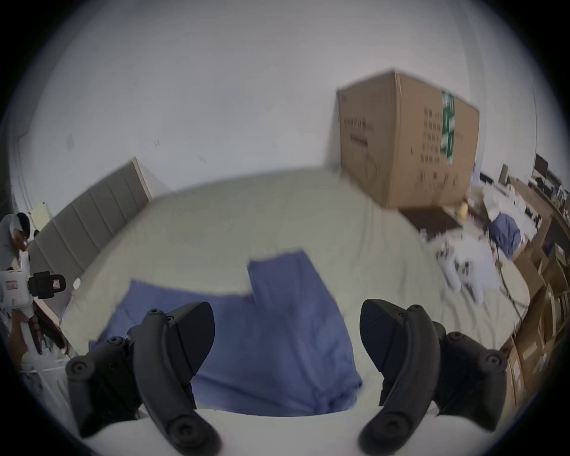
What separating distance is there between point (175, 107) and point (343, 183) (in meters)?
1.165

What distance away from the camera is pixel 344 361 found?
22.1 cm

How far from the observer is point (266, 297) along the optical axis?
348mm

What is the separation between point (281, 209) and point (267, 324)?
1.421 ft

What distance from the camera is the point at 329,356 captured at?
234mm

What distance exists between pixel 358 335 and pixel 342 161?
1008mm

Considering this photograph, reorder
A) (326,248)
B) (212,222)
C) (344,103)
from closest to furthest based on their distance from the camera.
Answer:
(326,248)
(212,222)
(344,103)

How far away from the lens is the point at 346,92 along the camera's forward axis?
0.671 meters

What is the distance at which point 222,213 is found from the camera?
67.9 centimetres

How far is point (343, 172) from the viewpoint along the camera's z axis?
93.4 centimetres

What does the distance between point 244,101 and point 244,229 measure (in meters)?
0.808

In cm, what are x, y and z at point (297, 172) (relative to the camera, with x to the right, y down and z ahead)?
(7.6, -33.8, 98.7)

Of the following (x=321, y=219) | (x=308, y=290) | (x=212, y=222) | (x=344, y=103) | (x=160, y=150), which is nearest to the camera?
(x=308, y=290)

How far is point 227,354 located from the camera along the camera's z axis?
0.812 ft

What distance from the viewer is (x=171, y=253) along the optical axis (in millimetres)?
506

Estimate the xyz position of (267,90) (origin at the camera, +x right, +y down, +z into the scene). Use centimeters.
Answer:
(-10.2, -81.4, 77.5)

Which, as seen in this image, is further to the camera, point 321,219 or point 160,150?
point 160,150

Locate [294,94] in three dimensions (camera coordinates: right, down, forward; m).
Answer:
(0.057, -0.793, 0.794)

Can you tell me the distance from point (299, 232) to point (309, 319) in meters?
0.280

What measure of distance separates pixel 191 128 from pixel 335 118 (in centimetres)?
92.9

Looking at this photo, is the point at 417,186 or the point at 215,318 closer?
the point at 215,318

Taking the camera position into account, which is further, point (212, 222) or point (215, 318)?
point (212, 222)

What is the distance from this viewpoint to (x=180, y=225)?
0.656m
